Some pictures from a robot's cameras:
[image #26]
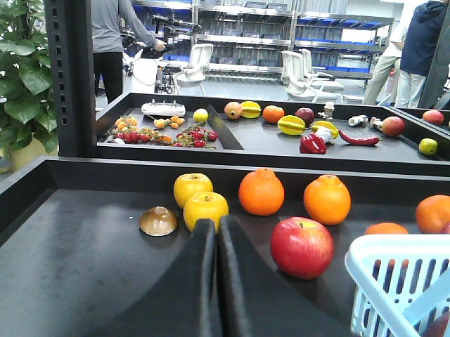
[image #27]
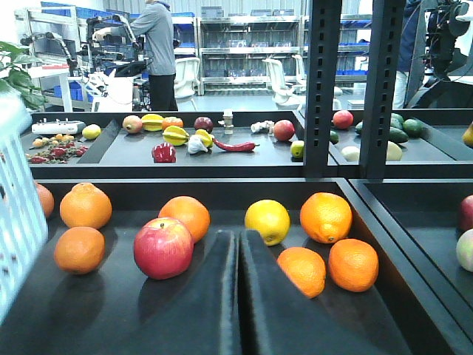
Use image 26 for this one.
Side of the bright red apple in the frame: right.
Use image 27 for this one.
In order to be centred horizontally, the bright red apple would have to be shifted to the right.
